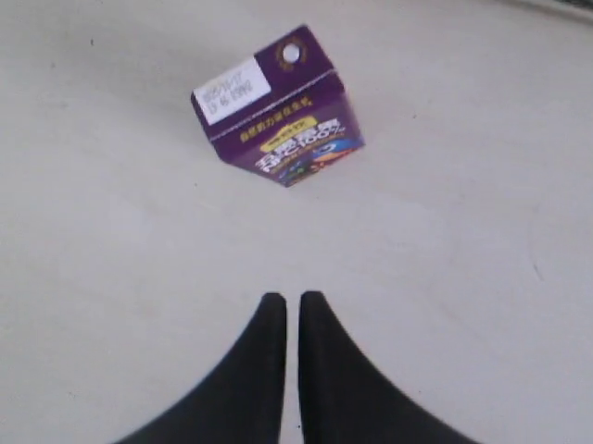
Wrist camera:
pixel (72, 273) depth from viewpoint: 0.269 m
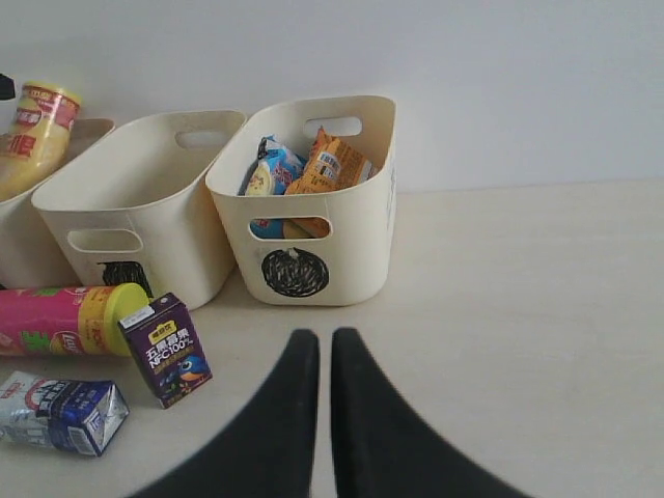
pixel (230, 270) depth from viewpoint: 0.597 m
